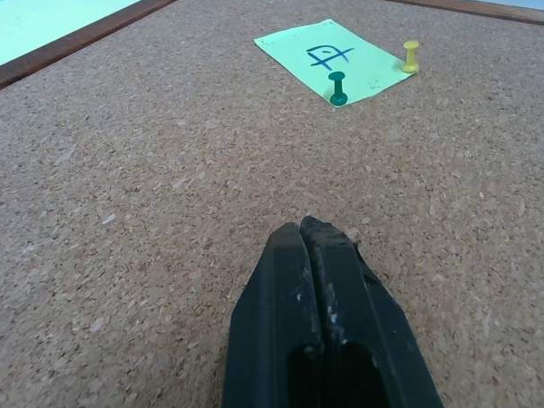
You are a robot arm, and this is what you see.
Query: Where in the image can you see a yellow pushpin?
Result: x=410, y=56
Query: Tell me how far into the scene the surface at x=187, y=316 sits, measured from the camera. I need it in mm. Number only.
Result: 92
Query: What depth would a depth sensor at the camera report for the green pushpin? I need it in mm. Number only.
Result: 154
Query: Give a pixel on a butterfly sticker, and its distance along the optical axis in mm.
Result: No butterfly sticker visible
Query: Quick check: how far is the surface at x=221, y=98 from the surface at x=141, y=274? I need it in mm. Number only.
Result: 91
